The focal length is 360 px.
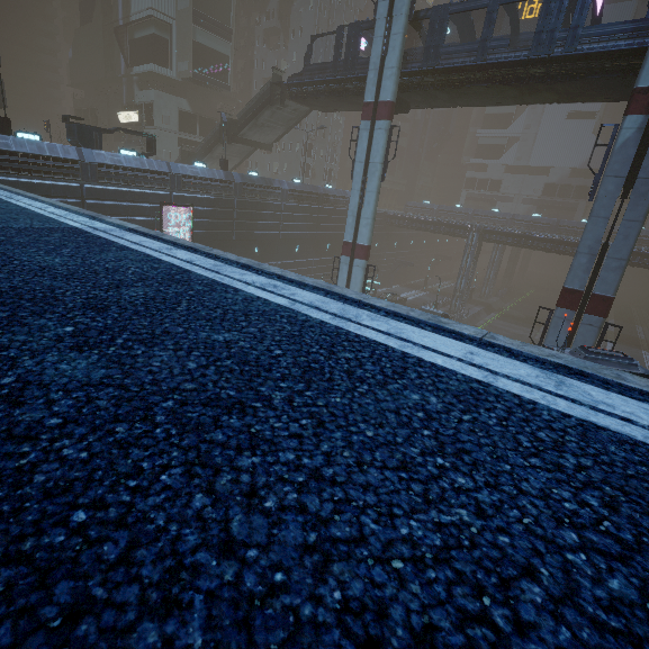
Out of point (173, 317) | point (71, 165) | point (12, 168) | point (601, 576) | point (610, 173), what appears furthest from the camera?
point (71, 165)

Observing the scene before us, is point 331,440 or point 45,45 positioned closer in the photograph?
point 331,440

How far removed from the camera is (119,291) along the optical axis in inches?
122

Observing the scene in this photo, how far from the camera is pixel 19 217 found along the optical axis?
20.2 feet

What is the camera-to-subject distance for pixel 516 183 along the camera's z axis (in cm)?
7651

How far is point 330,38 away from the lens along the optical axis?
54.4 meters

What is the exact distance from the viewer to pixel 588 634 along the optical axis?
99 cm

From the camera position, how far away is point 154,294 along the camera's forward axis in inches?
125

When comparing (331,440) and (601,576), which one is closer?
(601,576)

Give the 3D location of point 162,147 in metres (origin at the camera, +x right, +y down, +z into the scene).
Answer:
(-20.04, -21.84, 43.68)

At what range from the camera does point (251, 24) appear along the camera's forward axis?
55.7m

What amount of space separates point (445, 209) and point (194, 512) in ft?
220

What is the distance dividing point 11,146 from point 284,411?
26683 millimetres

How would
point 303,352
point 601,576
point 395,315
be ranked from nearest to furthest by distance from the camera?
point 601,576 → point 303,352 → point 395,315

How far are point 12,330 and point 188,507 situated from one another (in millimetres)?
1865

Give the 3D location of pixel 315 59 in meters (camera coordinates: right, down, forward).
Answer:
(-1.34, -38.42, 51.49)

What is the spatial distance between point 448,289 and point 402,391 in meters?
67.1

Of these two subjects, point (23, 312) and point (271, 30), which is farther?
point (271, 30)

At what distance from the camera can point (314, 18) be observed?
49145 millimetres

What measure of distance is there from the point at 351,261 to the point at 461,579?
84.8 feet

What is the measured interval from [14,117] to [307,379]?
10406 cm

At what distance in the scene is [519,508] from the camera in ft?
4.50

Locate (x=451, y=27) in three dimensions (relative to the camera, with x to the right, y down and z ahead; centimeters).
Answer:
(2605, -6104, 7370)
